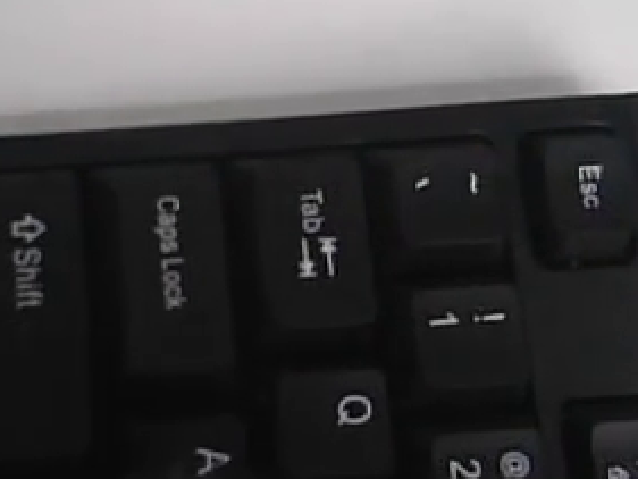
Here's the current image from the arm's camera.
<question>If I'm looking through this camera, how far away is point [552, 455]?</question>
<answer>148 millimetres</answer>
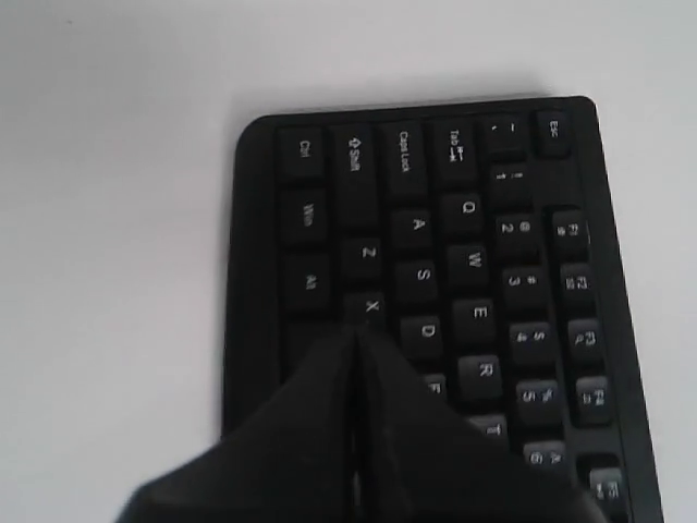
<question>If I'm looking through this camera, how far away is point [623, 296]?</question>
<answer>195 millimetres</answer>
